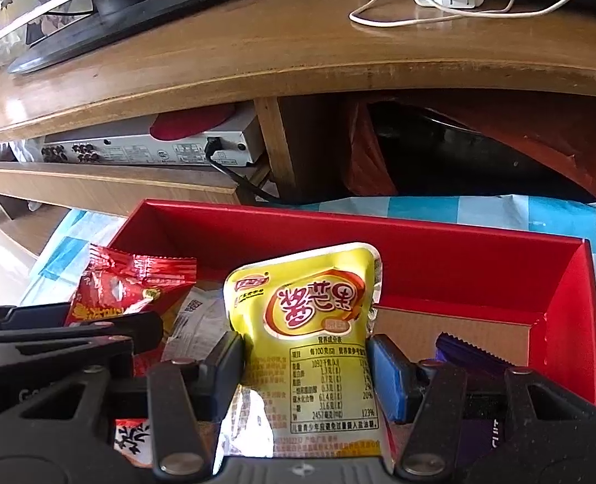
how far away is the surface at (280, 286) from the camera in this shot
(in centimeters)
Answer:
Its depth is about 14.3 centimeters.
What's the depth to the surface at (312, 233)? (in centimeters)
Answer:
23.9 centimeters or so.
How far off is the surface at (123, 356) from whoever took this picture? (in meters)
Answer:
Maybe 0.117 meters.
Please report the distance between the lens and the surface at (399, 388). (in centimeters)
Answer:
The surface at (399, 388) sits about 9.5 centimeters away.
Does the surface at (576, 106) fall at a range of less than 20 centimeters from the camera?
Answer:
no
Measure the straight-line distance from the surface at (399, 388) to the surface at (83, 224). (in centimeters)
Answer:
It's about 40.8 centimeters.
